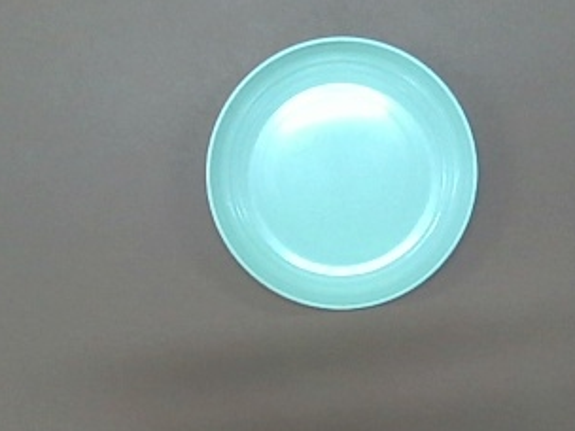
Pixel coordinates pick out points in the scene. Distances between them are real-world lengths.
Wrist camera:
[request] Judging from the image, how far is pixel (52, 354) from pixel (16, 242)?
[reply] roughly 9.2 centimeters
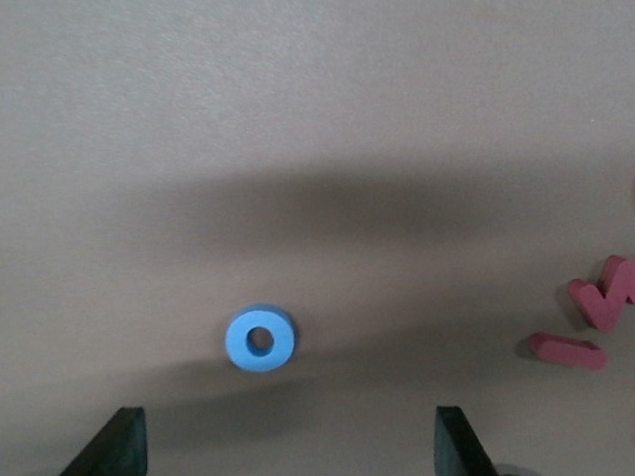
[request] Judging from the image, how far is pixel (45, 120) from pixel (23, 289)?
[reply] roughly 6.3 centimeters
